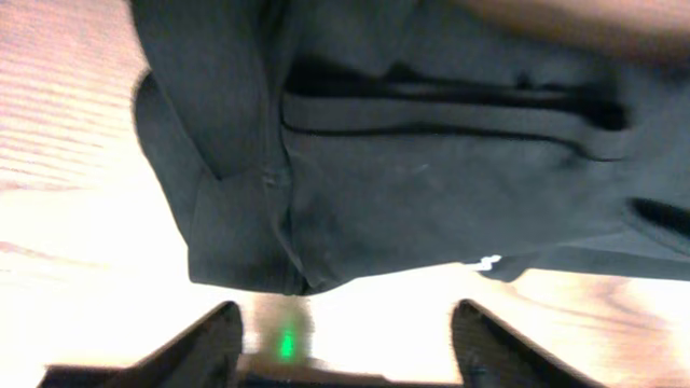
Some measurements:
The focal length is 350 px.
Work out how far point (311,333) is from the camera's viewpoint. [mm] No need to be exact.
=> Roughly 292 millimeters from the viewpoint.
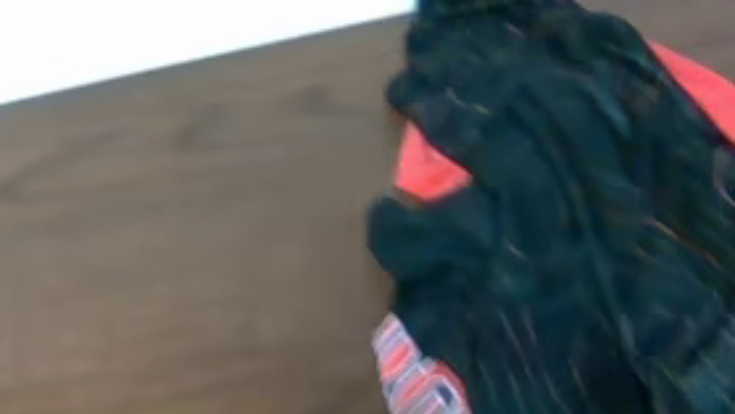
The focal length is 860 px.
Work out how far point (222,146) is from the camera's viewpoint. [mm] No need to be exact.
=> Roughly 585 millimeters from the viewpoint.
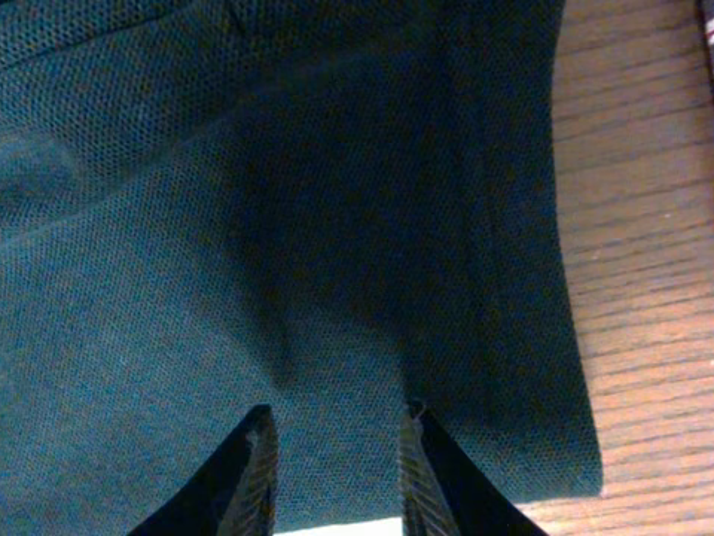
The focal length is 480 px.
Work out how far point (274,319) is from the camera's viewpoint. [mm] No need to be exact.
=> Roughly 104 millimeters from the viewpoint.
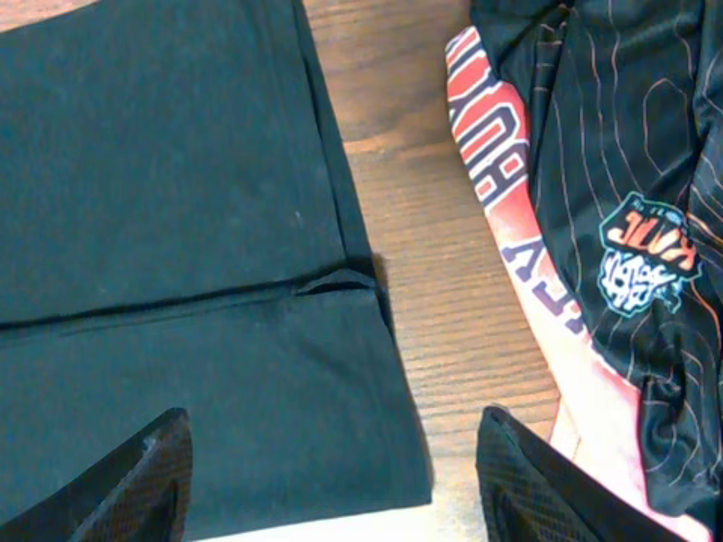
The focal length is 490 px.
Work out how far point (420,337) is from the camera's viewpoint. [mm] No need to be exact.
=> Roughly 268 millimeters from the viewpoint.
